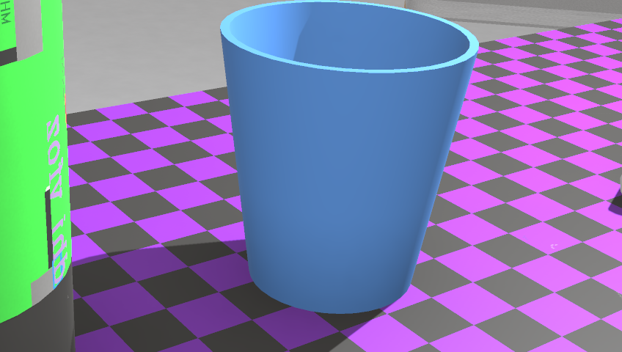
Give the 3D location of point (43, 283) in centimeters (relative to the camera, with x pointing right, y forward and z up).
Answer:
(-7.1, 26.1, -2.8)

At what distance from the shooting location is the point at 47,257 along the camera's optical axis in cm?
26.0

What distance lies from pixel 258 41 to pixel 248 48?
0.049 metres

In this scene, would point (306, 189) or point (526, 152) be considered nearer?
point (306, 189)

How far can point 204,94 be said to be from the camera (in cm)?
53.7

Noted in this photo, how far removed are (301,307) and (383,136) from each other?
7.3cm

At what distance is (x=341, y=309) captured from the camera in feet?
1.111

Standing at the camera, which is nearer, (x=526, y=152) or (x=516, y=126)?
(x=526, y=152)

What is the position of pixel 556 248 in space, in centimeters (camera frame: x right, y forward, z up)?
(9.8, 39.5, -2.9)

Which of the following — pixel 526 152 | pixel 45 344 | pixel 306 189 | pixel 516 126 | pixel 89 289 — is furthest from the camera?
pixel 516 126

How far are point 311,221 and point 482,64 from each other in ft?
1.083

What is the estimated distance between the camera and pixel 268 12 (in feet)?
1.168

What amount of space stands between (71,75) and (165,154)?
6.855 feet

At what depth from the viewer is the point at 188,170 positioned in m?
0.442

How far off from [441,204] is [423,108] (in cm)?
12.8

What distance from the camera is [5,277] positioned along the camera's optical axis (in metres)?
0.247

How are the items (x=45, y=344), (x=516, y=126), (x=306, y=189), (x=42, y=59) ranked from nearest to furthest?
(x=42, y=59) < (x=45, y=344) < (x=306, y=189) < (x=516, y=126)

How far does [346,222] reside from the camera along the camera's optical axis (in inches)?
12.57

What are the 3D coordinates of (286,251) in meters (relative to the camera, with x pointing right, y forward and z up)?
(-0.008, 0.331, -0.025)

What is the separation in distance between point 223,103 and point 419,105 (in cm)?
23.7

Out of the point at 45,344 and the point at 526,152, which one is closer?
the point at 45,344

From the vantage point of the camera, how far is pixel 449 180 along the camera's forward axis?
45.0cm

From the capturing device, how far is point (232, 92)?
32.3cm
